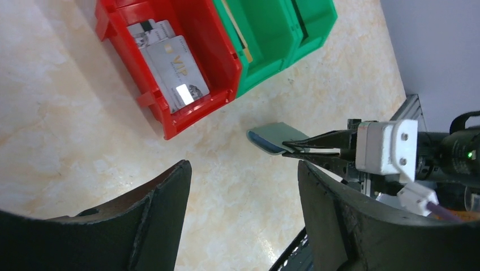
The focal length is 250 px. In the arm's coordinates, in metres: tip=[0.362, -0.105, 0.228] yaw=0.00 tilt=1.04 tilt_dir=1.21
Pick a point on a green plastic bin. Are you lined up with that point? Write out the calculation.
Green plastic bin: pixel (265, 19)
Where the gripper would land if lowered vertically: (162, 158)
Gap right in the picture ≈ 0.145 m
Gap up in the picture ≈ 0.221 m
Picture right, in the arm's axes = (cos(yaw), sin(yaw)) = (cos(0.00), sin(0.00)) = (1.000, 0.000)
Picture up, in the arm's axes = (-sin(yaw), cos(yaw)) = (0.000, 1.000)
Move = gap right × picture right + gap up × picture up = 0.145 × (1.000, 0.000) + 0.221 × (0.000, 1.000) = (0.145, 0.221) m
Target = tip + move = (0.362, -0.105) + (0.145, 0.221) = (0.507, 0.116) m
Length of the move = √(0.145² + 0.221²) = 0.264 m
Lined up (within 0.02 m)? 0.264 ≥ 0.02, so no
